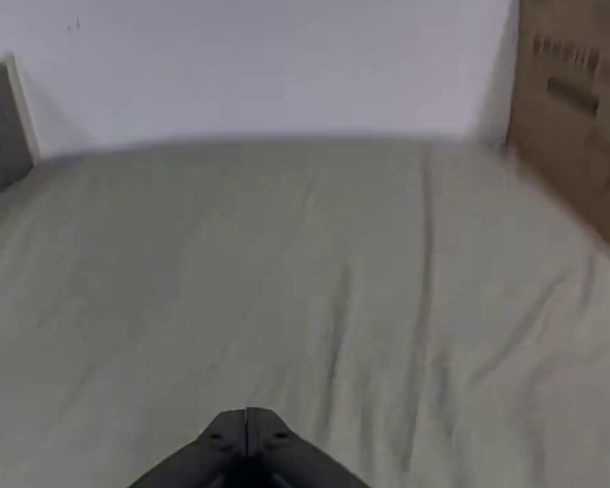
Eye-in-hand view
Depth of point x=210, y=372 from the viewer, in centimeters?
39.0 centimeters

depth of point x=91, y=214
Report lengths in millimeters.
701 millimeters

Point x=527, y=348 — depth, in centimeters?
41.2 centimeters

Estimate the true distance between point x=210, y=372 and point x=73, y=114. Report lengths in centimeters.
105.5 centimeters

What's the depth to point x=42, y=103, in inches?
39.5 inches

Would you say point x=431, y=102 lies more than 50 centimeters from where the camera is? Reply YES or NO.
YES

